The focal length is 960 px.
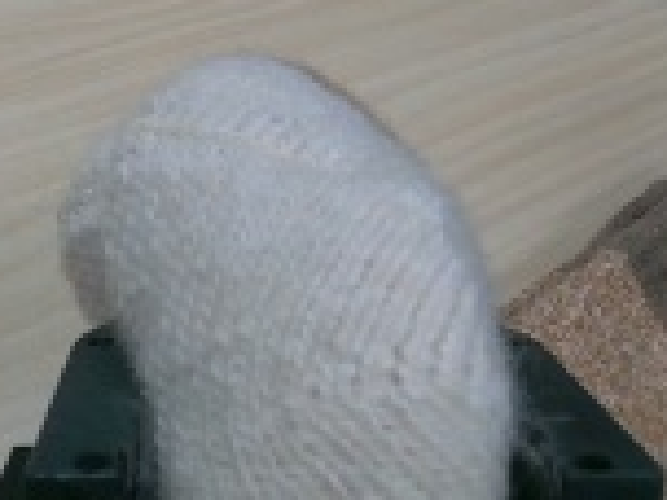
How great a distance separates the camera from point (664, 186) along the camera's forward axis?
0.31m

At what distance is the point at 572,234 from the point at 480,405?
0.817 ft

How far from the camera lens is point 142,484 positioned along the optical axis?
84 millimetres

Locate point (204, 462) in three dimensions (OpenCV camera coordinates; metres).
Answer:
(-0.012, 0.020, 0.086)

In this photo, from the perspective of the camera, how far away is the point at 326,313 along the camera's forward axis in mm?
89

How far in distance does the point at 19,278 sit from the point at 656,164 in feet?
0.77

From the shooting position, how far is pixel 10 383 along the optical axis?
227mm

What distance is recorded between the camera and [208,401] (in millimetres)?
89

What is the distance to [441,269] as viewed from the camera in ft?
0.31

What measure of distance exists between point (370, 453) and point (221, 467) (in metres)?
0.01

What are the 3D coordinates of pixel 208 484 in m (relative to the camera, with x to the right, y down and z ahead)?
(-0.012, 0.021, 0.085)

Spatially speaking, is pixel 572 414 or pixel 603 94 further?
pixel 603 94

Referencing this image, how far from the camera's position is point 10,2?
30.6cm

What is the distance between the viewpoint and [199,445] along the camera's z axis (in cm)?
8.7

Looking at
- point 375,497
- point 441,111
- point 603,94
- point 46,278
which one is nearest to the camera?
point 375,497

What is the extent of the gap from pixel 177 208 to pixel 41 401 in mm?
144

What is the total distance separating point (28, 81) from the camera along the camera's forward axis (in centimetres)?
28.8

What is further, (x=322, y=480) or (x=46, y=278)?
(x=46, y=278)

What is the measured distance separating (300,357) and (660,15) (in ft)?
1.24

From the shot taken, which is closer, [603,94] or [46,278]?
[46,278]

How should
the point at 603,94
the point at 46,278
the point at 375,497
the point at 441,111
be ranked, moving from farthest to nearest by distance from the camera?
the point at 603,94 → the point at 441,111 → the point at 46,278 → the point at 375,497

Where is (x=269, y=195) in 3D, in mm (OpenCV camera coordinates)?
(-7, -5, 98)
